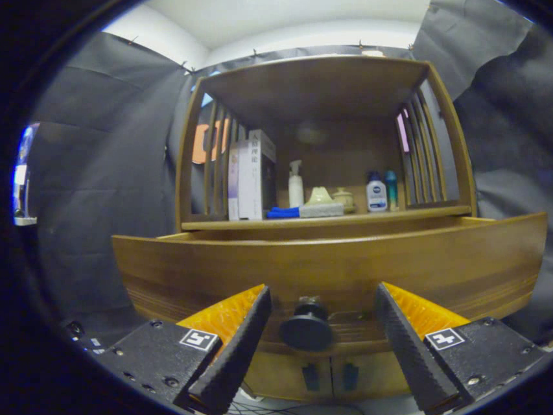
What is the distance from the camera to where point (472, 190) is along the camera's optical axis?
0.241 metres

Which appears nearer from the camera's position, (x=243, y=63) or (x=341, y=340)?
(x=341, y=340)

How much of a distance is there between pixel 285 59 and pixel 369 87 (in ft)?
0.807

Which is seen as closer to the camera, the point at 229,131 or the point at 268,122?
the point at 229,131

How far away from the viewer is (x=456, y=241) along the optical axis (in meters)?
0.113

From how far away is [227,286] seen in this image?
159 mm

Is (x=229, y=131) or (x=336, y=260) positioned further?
(x=229, y=131)

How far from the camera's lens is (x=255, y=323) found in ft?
0.340

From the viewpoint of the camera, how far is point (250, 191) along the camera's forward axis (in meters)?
0.555

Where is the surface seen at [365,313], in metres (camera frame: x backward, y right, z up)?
(-0.133, 0.065, -0.098)

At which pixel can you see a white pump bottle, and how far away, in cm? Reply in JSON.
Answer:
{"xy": [296, 185], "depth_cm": 64.0}

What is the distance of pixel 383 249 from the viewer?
128 millimetres

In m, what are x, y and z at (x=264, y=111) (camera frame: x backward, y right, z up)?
(-0.608, -0.056, 0.351)

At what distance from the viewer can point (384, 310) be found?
4.13 inches

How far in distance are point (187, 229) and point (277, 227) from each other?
0.609 ft

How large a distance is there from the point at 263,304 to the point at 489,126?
3.681 ft

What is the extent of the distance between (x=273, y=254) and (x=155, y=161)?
1243 millimetres

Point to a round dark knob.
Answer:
[306, 330]

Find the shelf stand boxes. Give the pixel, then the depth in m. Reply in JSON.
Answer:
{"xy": [253, 176], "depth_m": 0.553}

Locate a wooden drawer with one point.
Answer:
(334, 237)

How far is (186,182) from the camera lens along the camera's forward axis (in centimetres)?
39.5

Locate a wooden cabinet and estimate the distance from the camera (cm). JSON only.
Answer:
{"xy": [334, 273], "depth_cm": 13.8}
